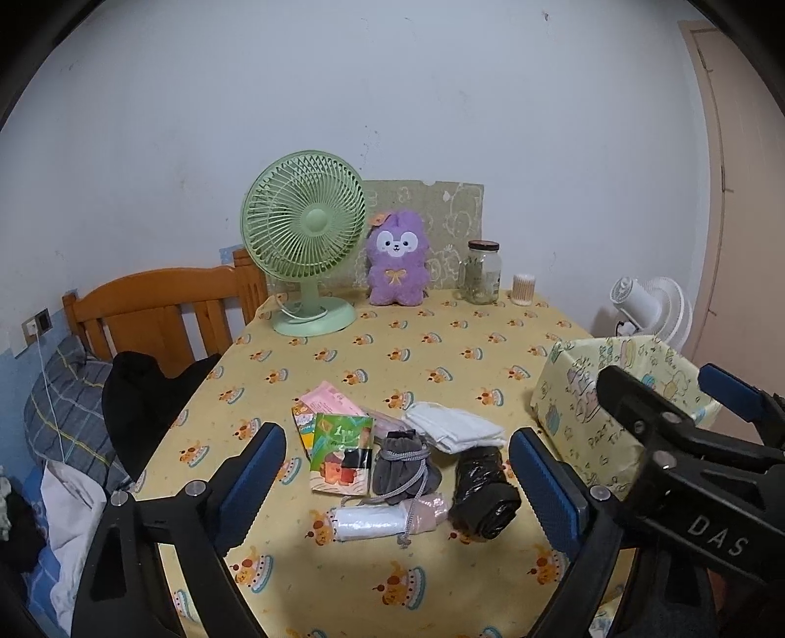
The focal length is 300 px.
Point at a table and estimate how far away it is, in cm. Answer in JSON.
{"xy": [441, 354], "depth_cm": 47.4}
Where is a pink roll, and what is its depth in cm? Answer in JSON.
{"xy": [429, 511], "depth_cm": 21.3}
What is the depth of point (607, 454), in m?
0.190
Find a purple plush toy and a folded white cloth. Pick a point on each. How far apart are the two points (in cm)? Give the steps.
Purple plush toy: at (397, 265), depth ~ 63.0 cm
Folded white cloth: at (453, 432), depth ~ 25.3 cm
Gap in the image plane ~ 24.8 cm
Depth gap = 63.0 - 25.3 = 37.7 cm
Total distance = sqrt(gap in the image plane**2 + depth gap**2) = sqrt(24.8**2 + 37.7**2) = 45.1 cm
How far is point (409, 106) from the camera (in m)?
0.554
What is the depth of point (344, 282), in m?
0.746
